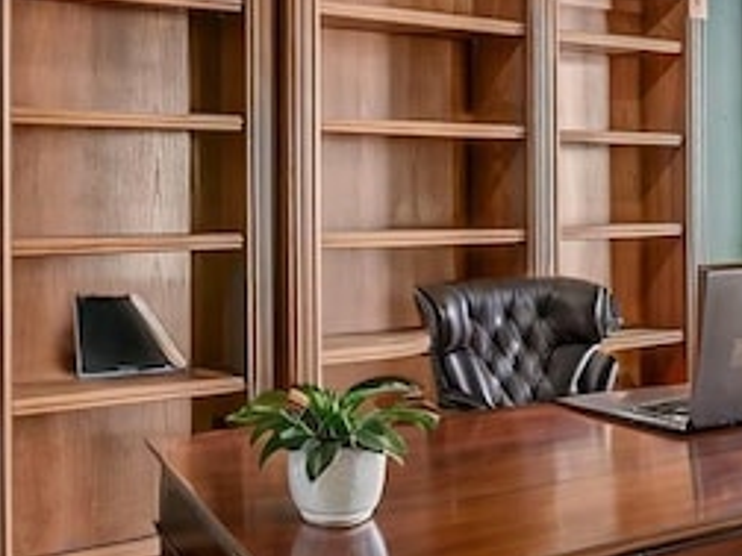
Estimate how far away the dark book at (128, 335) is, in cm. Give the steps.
Opposite edges: (72, 354), (183, 355)
Physical span ≈ 34.5 cm
Span in pixels = √((183 − 72)² + (355 − 354)²) = 111 px
Focal length ≈ 980 px
Distance = focal length × physical span ÷ span in pixels = 980 × 34.5 ÷ 111 = 304.6 cm
